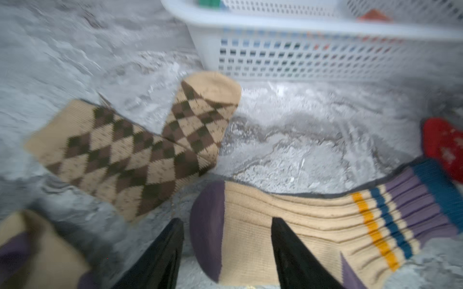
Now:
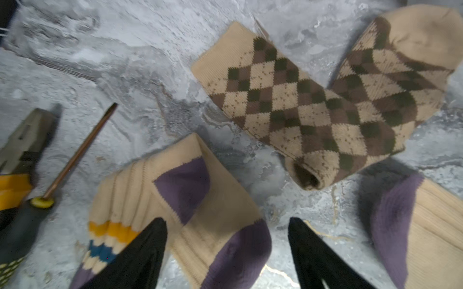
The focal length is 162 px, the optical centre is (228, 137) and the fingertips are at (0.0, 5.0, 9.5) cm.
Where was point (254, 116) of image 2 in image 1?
[92, 173]
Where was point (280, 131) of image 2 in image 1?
[105, 181]
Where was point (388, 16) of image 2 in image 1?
[186, 80]
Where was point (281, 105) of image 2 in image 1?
[118, 158]
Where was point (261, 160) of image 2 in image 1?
[104, 212]
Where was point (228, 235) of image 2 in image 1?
out of view
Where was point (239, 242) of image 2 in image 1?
out of view
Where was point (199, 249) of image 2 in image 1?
out of view
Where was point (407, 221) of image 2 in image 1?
[220, 218]
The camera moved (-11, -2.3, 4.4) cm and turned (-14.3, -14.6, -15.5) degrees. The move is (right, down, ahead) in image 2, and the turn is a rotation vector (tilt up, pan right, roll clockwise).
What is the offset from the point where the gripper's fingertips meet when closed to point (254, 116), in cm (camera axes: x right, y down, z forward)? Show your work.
Same point in image 1: (92, 173)
Lens distortion: small
Without the rotation = (92, 173) rotated by (14.3, 14.6, 15.5) degrees = (152, 103)
Parallax in x = 152 - 254 = -102 px
Pixels from centre = 152 - 228 = -76 px
Depth = (focal length · move right - pixels from centre · move ahead) / parallax = (162 · (-11) - (-76) · 4.4) / (-102) = (-1782 - (-334.4)) / (-102) = -1447.6 / (-102) = 14.2 cm
Right of the camera = (x - centre x) · depth / focal length = (254 - 228) · 14.2 / 162 = 2.3 cm
Down from the camera = (y - centre y) · depth / focal length = (116 - 137) · 14.2 / 162 = -1.8 cm
Offset = (right, down, depth) - fingertips = (2.3, -1.8, 14.2) - (0.0, 5.0, 9.5) = (2.3, -6.8, 4.7) cm
Between the fingers? no
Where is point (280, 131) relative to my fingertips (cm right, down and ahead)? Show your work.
Same point in image 1: (105, 181)
Lens distortion: small
Without the rotation = (105, 181) rotated by (14.3, 14.6, 15.5) degrees = (160, 113)
Parallax in x = 160 - 280 = -120 px
Pixels from centre = 160 - 228 = -68 px
Depth = (focal length · move right - pixels from centre · move ahead) / parallax = (162 · (-11) - (-68) · 4.4) / (-120) = (-1782 - (-299.2)) / (-120) = -1482.8 / (-120) = 12.4 cm
Right of the camera = (x - centre x) · depth / focal length = (280 - 228) · 12.4 / 162 = 4.0 cm
Down from the camera = (y - centre y) · depth / focal length = (131 - 137) · 12.4 / 162 = -0.5 cm
Offset = (right, down, depth) - fingertips = (4.0, -0.5, 12.4) - (0.0, 5.0, 9.5) = (4.0, -5.5, 2.9) cm
Between the fingers? no
